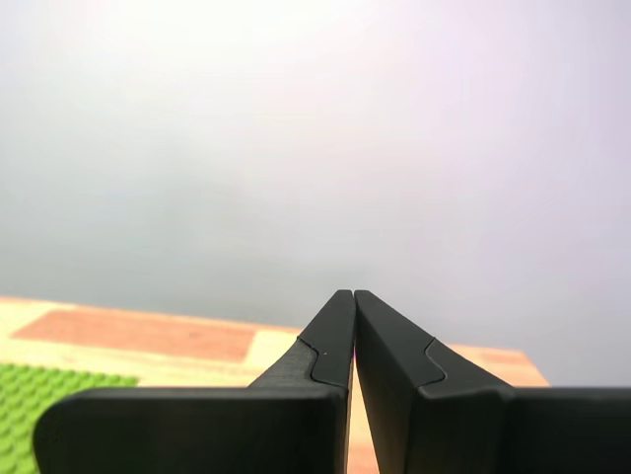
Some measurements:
Q1. what depth is the baseplate at (40, 395) at
Tell me briefly.
A1. Maybe 36.5 cm.

Q2. What depth would a depth sensor at the camera report for the point at (266, 313)? Tell me briefly.
A2. 110.3 cm or so.

Q3. I want the depth gap: how far behind the point at (409, 335) is the point at (119, 281)? Tell me briefly.
A3. Close to 102.1 cm.

Q4. From the baseplate at (40, 395), how far is the point at (119, 281)? Tell me briefly.
A4. Looks like 79.5 cm.

Q5. Any idea how far the point at (366, 245) is from the point at (211, 205)? Tell me briefly.
A5. approx 42.5 cm

